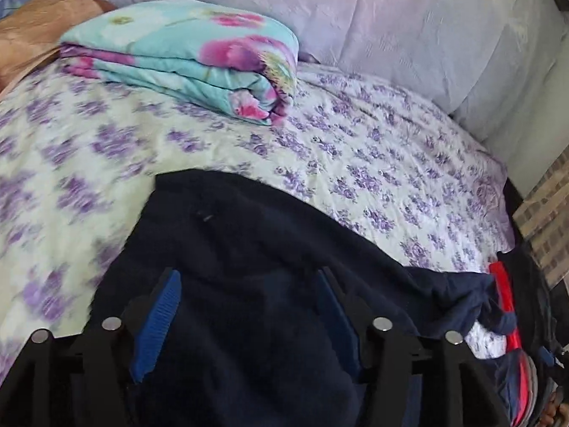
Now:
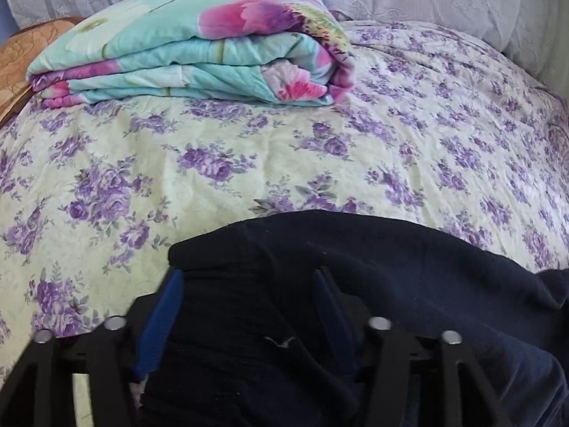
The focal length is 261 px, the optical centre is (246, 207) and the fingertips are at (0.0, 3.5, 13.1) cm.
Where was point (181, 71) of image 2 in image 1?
[178, 79]
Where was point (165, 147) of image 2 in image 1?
[159, 125]
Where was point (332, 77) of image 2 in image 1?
[274, 108]
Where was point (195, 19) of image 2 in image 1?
[197, 47]
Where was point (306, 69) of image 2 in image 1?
[258, 99]
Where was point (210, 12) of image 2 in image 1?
[208, 45]
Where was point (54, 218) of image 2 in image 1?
[81, 147]
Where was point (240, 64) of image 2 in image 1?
[217, 85]
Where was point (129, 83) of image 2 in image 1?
[139, 76]
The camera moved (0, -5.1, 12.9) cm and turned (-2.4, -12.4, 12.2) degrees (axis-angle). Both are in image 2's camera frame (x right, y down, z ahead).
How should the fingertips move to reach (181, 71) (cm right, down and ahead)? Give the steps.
Same point in image 1: (178, 79)
Lens distortion: too large to triangulate
Depth by eye ≈ 24.5 cm
Right of the camera ≈ -7.0 cm
Down from the camera ≈ -14.4 cm
From the fingertips = (right, down, depth) - fingertips = (-7.0, -14.4, 24.5) - (0.0, 3.5, 13.1) = (-7.0, -17.9, 11.4) cm
Between the fingers? no
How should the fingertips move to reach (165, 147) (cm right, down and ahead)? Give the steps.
Same point in image 1: (159, 125)
Lens distortion: too large to triangulate
Depth by eye ≈ 20.0 cm
Right of the camera ≈ -6.6 cm
Down from the camera ≈ -4.8 cm
From the fingertips = (right, down, depth) - fingertips = (-6.6, -4.8, 20.0) - (0.0, 3.5, 13.1) = (-6.6, -8.3, 6.9) cm
Between the fingers? no
